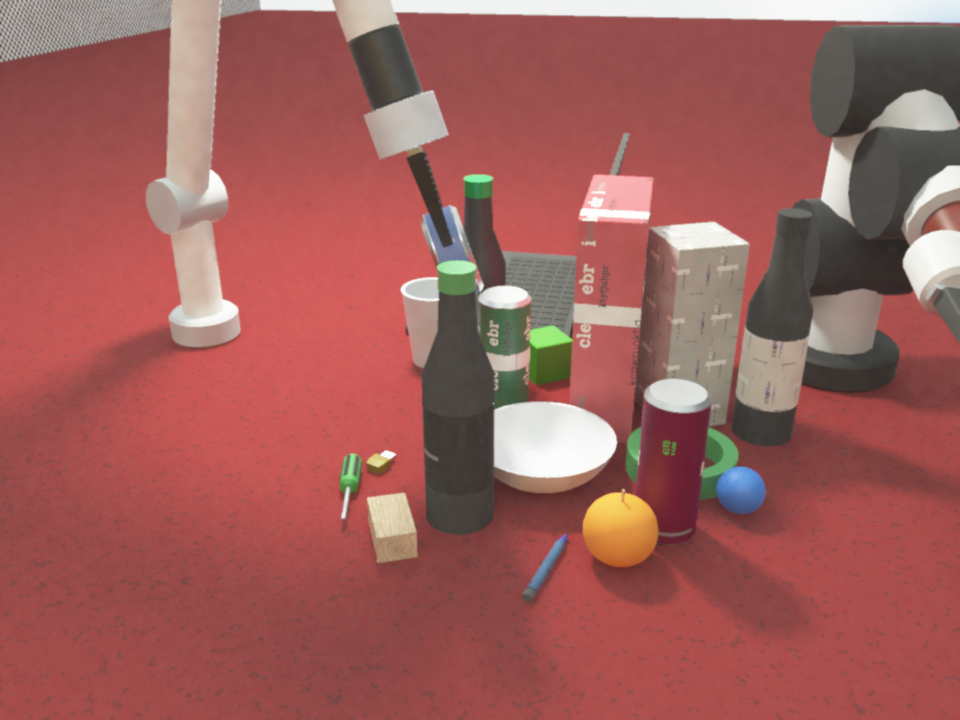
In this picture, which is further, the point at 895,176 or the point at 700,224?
the point at 700,224

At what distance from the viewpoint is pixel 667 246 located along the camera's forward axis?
865 mm

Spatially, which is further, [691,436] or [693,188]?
[693,188]

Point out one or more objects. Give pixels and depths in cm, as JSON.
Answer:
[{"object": "block", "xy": [549, 355], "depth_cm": 101.1}, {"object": "ball", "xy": [741, 490], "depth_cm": 77.7}]

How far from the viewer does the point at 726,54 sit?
353.0cm

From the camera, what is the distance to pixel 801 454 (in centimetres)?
88.9

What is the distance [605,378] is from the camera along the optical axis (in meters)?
0.88

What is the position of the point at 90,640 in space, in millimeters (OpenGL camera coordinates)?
(-284, -205, -661)

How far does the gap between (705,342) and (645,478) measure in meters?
0.21

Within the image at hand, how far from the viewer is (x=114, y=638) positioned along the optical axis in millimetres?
663

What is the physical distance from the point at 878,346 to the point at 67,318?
1013 millimetres

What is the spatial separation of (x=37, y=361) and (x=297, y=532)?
1.641ft

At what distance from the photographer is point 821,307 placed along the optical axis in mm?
1005

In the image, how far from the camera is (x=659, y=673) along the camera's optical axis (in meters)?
0.63

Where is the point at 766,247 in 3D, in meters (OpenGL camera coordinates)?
(0.459, 0.180, -1.451)

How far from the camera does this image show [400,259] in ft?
4.60

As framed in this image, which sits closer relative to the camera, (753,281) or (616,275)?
(616,275)

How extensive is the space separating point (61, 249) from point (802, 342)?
45.25 inches
